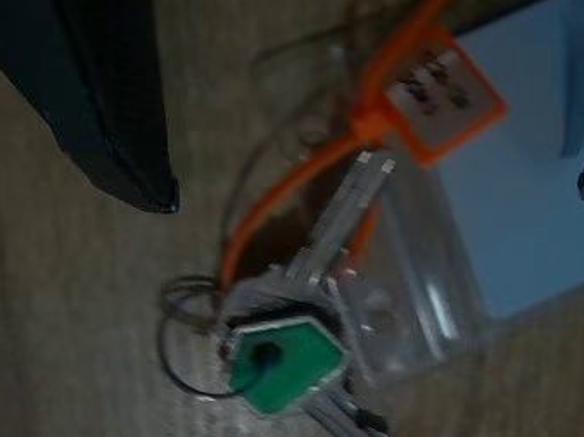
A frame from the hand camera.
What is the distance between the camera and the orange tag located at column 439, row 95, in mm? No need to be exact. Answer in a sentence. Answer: The distance from the camera to the orange tag located at column 439, row 95 comes out to 111 mm.
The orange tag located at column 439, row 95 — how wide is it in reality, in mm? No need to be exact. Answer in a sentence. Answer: In reality, the orange tag located at column 439, row 95 is 17 mm wide.
